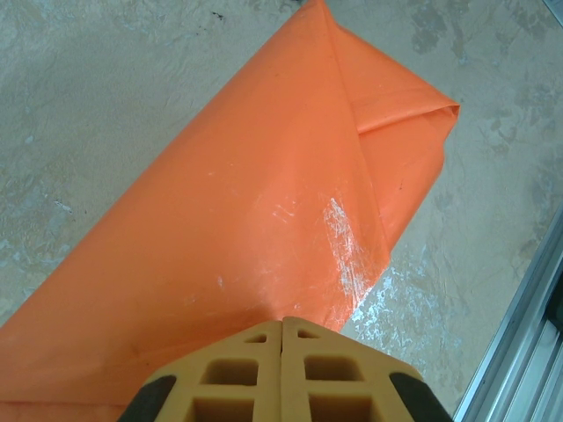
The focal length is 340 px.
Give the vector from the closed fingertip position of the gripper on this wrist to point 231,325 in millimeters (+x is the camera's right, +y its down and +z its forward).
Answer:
(-13, -4, -6)

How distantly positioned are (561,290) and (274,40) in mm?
409

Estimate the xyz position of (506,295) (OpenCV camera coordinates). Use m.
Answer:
(0.224, 0.085, 0.333)

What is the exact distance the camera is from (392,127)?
11.5 centimetres

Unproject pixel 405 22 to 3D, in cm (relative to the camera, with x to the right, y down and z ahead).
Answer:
(12.7, -18.5, 33.7)

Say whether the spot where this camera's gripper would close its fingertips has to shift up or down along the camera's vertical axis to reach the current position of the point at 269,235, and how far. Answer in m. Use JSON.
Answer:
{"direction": "up", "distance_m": 0.027}

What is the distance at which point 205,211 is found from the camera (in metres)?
0.092

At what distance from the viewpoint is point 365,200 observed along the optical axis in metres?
0.106

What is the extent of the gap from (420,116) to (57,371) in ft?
0.419

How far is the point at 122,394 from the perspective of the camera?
0.078 meters

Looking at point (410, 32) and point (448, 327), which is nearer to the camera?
point (448, 327)

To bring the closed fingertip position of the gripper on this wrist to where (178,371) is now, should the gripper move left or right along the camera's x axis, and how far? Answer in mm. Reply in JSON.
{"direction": "left", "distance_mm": 20}

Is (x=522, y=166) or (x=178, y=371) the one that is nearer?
(x=178, y=371)

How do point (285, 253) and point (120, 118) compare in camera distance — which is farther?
point (120, 118)

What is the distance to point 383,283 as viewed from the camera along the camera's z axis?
0.940ft

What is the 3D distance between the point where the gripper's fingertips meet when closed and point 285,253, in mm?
22

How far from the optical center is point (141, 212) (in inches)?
3.49

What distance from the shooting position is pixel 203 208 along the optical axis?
92 mm

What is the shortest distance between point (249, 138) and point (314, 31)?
0.146 feet

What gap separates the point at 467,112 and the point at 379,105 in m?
0.293

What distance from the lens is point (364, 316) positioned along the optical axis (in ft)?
0.905

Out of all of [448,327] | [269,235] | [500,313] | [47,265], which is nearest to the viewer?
[269,235]

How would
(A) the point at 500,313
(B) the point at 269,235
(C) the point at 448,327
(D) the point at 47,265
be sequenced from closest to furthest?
(B) the point at 269,235
(D) the point at 47,265
(C) the point at 448,327
(A) the point at 500,313

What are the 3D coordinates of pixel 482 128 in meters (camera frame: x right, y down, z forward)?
(0.213, -0.083, 0.353)

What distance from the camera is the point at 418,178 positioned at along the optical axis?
0.382 ft

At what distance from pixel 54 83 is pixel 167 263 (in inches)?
8.01

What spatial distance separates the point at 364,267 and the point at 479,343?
0.931ft
